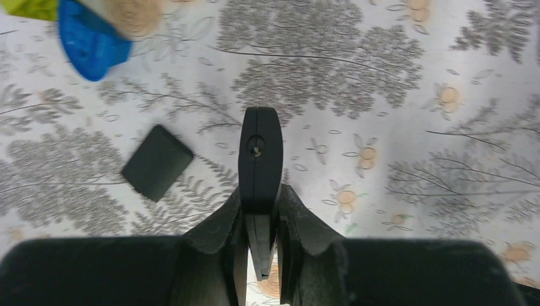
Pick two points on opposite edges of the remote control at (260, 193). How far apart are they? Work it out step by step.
True span ≈ 1.2 cm
Edge pixels: (239, 193), (278, 193)
Span in pixels = 278 - 239 = 39 px
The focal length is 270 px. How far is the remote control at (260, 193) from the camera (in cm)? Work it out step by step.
Distance = focal length · true span / span in pixels = 270 · 1.2 / 39 = 8.3 cm
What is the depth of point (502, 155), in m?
0.180
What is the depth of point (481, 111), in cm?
17.3
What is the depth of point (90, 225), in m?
0.245
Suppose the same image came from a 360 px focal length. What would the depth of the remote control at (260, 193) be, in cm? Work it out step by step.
Distance = focal length · true span / span in pixels = 360 · 1.2 / 39 = 11.1 cm
